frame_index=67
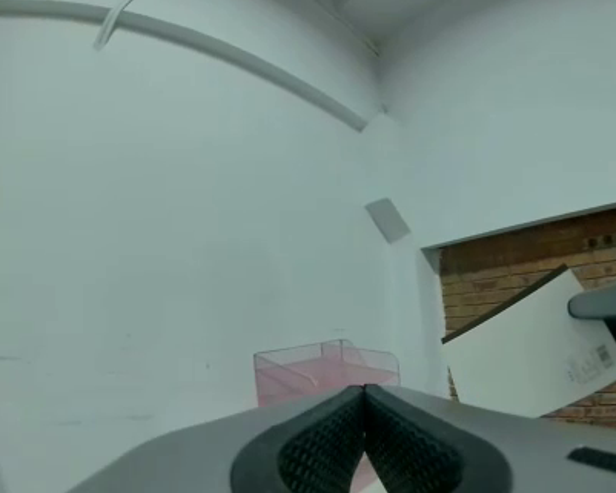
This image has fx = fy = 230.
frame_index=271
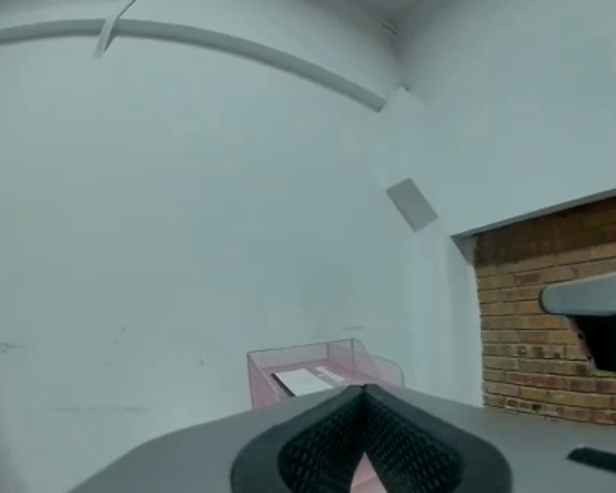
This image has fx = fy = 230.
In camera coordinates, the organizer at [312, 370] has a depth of 50.2 cm.
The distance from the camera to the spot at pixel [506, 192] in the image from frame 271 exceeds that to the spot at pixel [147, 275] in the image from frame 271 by 8.3 cm.
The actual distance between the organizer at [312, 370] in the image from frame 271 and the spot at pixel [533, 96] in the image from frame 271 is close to 117.0 cm.
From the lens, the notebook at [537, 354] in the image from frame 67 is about 14.9 cm away.
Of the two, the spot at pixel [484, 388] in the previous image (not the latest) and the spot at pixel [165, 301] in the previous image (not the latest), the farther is the spot at pixel [165, 301] in the previous image (not the latest).
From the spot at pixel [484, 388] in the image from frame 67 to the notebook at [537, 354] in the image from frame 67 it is 7.1 cm.
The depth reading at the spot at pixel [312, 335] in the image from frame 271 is 66.7 cm.
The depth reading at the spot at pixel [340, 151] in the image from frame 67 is 108.0 cm.
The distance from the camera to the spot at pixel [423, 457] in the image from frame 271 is 5.1 cm.
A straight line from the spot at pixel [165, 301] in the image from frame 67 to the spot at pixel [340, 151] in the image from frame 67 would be 93.4 cm long.
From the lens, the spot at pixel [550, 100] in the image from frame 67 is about 56.3 cm away.
